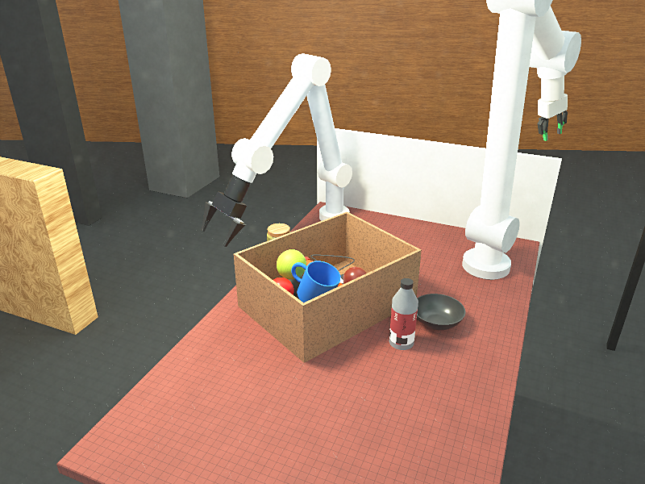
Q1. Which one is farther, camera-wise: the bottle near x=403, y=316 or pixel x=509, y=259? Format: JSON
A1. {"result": "pixel x=509, y=259"}

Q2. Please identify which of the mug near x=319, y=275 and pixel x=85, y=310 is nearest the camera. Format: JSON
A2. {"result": "mug near x=319, y=275"}

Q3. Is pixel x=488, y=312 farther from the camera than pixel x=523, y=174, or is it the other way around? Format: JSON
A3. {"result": "pixel x=523, y=174"}

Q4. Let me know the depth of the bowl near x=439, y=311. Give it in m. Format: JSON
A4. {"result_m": 1.51}

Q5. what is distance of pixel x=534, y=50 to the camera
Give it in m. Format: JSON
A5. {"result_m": 1.56}

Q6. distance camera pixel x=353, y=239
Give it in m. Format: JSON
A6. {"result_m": 1.69}

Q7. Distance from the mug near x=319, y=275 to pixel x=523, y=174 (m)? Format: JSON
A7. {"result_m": 0.81}

